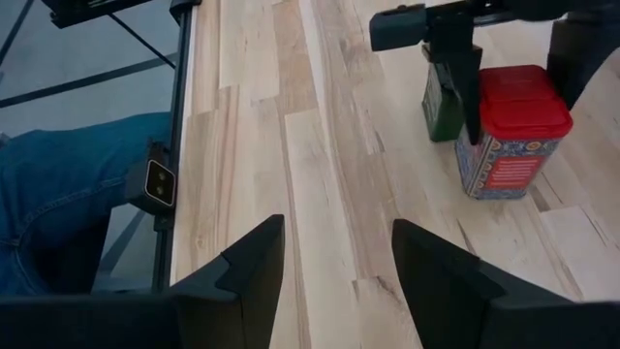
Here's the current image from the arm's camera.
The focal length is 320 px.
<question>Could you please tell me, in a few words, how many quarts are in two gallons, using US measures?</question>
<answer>Eight quarts</answer>
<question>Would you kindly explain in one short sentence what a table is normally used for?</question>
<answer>A table is normally used for holding things on a flat surface while people work or eat.</answer>
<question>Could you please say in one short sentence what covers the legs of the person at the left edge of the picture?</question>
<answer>The person is wearing blue jeans.</answer>
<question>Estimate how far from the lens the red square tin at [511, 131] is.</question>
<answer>around 19.3 cm</answer>
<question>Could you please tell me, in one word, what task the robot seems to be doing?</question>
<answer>Grasping</answer>
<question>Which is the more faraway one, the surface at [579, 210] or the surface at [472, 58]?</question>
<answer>the surface at [579, 210]</answer>
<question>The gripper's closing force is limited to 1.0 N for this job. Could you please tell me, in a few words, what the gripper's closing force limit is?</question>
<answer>1.0 N</answer>
